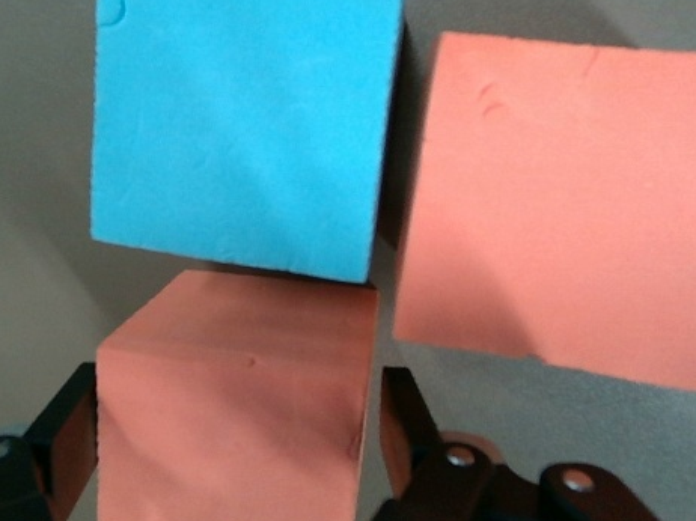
**Question:** Assuming the light blue block located at (244, 119) stays put, should the orange block located at (235, 405) be carried down or up in the picture to reach it?
**Answer:** Up

**Question:** To place the orange block located at (235, 405) at the horizontal centre of the image, should we move it left or right?
**Answer:** Right

